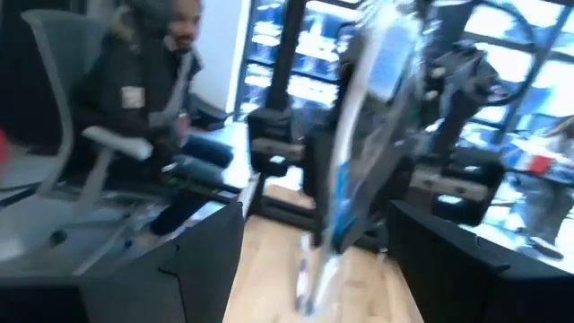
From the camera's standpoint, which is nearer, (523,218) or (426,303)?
(426,303)

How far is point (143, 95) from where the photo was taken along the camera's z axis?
99.5 centimetres

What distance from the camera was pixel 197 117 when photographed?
3.311 metres

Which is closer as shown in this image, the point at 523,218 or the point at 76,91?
the point at 76,91

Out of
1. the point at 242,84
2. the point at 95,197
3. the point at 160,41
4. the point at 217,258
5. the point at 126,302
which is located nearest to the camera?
the point at 126,302

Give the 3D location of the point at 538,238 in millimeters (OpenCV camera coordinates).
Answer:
(2182, 681, 2539)

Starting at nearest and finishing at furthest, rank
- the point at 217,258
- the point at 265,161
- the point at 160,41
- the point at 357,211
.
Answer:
the point at 217,258 < the point at 357,211 < the point at 265,161 < the point at 160,41

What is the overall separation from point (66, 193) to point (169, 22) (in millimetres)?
772

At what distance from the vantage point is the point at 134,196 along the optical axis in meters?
1.198

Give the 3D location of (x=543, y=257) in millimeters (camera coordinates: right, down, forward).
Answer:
(2189, 833, 2494)

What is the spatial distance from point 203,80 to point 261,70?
0.709 metres

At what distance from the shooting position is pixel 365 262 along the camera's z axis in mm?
619

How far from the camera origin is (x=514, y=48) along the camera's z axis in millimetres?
3071

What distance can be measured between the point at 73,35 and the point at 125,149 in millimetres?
527

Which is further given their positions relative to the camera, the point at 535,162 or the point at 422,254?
the point at 535,162

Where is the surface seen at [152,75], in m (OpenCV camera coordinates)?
(-0.496, -0.302, 1.018)

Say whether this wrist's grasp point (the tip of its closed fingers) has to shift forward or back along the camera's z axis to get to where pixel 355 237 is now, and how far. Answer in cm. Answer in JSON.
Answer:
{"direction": "forward", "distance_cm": 6.5}

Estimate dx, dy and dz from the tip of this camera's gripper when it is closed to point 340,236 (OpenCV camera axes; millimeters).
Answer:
(16, 23, 52)

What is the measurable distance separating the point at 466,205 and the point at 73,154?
1289 millimetres

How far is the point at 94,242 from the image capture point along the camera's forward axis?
1.520 meters

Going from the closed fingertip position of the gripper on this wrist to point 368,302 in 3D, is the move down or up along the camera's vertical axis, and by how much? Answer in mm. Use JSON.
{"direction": "down", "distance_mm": 236}

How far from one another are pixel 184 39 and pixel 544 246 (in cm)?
318.9

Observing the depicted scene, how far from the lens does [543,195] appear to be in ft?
8.312

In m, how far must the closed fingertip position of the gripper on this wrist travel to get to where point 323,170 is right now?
0.077

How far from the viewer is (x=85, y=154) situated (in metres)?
1.100

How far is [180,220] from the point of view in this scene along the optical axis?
1.361 metres

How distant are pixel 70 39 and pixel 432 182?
1358mm
